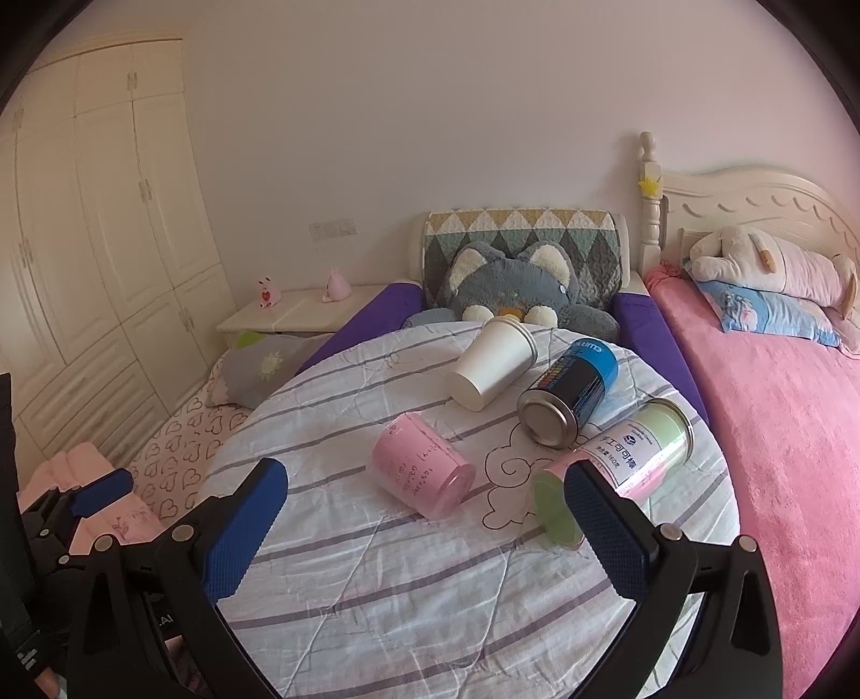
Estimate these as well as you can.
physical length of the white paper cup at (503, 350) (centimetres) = 11.1
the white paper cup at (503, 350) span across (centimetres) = 6.0
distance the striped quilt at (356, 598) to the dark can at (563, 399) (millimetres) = 226
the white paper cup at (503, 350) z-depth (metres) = 0.342
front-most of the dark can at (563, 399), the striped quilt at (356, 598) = striped quilt
